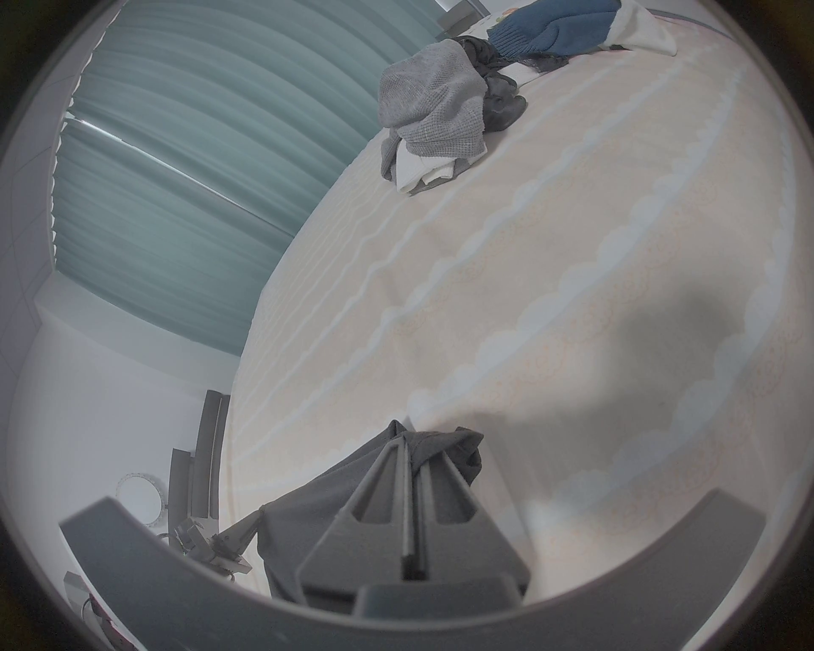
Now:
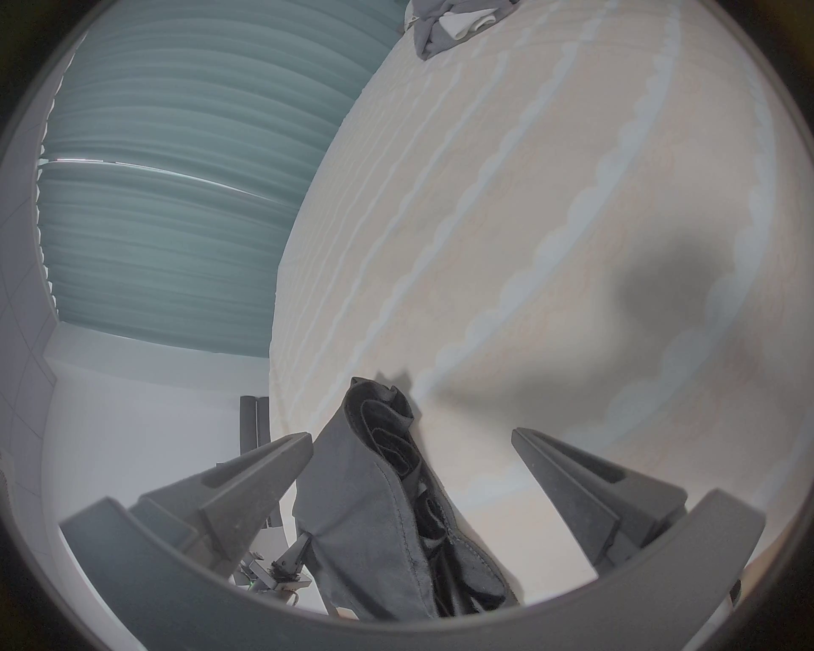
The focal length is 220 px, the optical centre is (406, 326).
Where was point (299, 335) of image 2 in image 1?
[250, 407]
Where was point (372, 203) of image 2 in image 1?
[295, 367]
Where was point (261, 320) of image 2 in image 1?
[242, 324]
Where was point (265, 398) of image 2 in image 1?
[231, 398]
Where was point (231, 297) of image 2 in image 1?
[217, 298]
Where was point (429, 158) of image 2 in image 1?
[319, 385]
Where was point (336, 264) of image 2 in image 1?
[274, 387]
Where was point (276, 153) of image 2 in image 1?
[280, 176]
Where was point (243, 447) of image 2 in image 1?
[202, 441]
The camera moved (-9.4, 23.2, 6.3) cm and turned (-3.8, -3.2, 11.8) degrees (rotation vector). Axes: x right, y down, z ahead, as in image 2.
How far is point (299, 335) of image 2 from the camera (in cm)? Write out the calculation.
Same point in image 1: (250, 407)
Lens distortion: too large to triangulate
Depth by eye ≈ 44.7 cm
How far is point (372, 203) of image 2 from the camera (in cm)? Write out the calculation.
Same point in image 1: (295, 367)
Lens distortion: too large to triangulate
Depth by eye ≈ 26.0 cm
